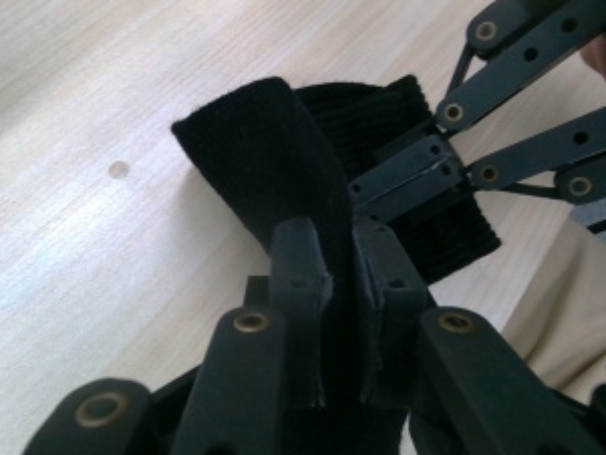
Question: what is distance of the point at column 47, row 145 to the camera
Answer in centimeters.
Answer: 14.0cm

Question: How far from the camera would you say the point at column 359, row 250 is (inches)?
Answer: 3.5in

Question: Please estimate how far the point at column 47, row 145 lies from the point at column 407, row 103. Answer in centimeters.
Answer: 12.5cm

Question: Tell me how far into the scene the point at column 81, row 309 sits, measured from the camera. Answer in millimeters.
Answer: 134mm

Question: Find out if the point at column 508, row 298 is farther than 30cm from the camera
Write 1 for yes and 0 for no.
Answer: 0

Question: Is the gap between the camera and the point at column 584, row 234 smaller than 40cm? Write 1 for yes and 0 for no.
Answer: 1

